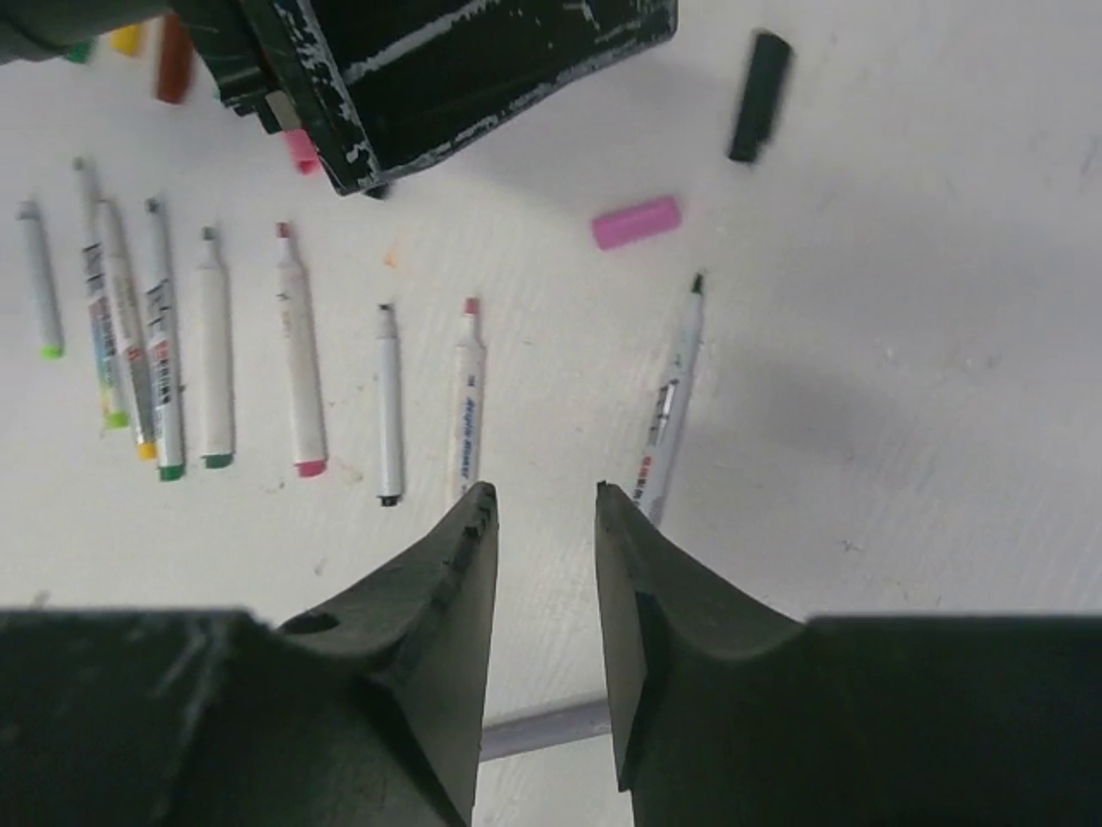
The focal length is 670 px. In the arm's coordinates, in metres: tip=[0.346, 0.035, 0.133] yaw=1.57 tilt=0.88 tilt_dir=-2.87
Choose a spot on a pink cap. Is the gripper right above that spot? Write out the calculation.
Pink cap: pixel (656, 216)
Spot straight below the gripper: (638, 454)
Gap right in the picture ≈ 0.007 m
Gap up in the picture ≈ 0.087 m
Picture right, in the arm's axes = (cos(yaw), sin(yaw)) = (cos(1.57), sin(1.57)) = (0.001, 1.000)
Picture up, in the arm's axes = (-sin(yaw), cos(yaw)) = (-1.000, 0.001)
Move = gap right * picture right + gap up * picture up = 0.007 * (0.001, 1.000) + 0.087 * (-1.000, 0.001) = (-0.087, 0.007) m
Goal = tip + move = (0.346, 0.035) + (-0.087, 0.007) = (0.259, 0.042) m
Distance to move = sqrt((-0.087)^2 + 0.007^2) = 0.087 m
Lined up (within 0.02 m)? 0.087 >= 0.02, so no
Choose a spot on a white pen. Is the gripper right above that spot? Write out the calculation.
White pen: pixel (307, 421)
Spot straight below the gripper: (638, 454)
Gap right in the picture ≈ -0.148 m
Gap up in the picture ≈ 0.011 m
Picture right, in the arm's axes = (cos(yaw), sin(yaw)) = (cos(1.57), sin(1.57)) = (0.001, 1.000)
Picture up, in the arm's axes = (-sin(yaw), cos(yaw)) = (-1.000, 0.001)
Move = gap right * picture right + gap up * picture up = -0.148 * (0.001, 1.000) + 0.011 * (-1.000, 0.001) = (-0.011, -0.148) m
Goal = tip + move = (0.346, 0.035) + (-0.011, -0.148) = (0.335, -0.113) m
Distance to move = sqrt((-0.011)^2 + (-0.148)^2) = 0.148 m
Lined up (within 0.02 m)? 0.148 >= 0.02, so no
